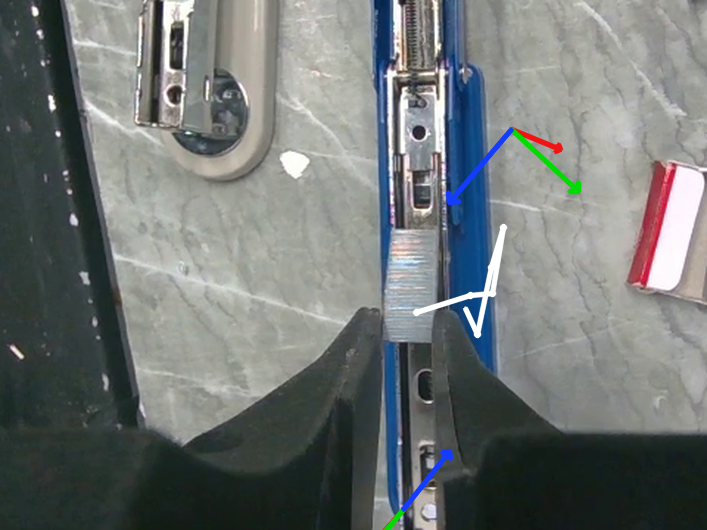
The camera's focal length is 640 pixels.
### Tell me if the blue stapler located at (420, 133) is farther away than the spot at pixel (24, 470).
yes

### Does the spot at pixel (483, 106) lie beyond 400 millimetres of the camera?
no

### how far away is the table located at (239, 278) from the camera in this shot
~223 millimetres

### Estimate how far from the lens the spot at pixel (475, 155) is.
~180 millimetres

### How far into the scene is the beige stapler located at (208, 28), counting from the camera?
~190 millimetres

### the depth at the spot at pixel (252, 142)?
~209 millimetres

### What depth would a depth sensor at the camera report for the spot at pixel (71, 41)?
~229 millimetres

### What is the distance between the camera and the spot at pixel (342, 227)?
~211 millimetres

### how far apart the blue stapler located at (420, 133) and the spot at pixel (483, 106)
~23 millimetres

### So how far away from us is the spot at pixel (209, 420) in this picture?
~234 millimetres

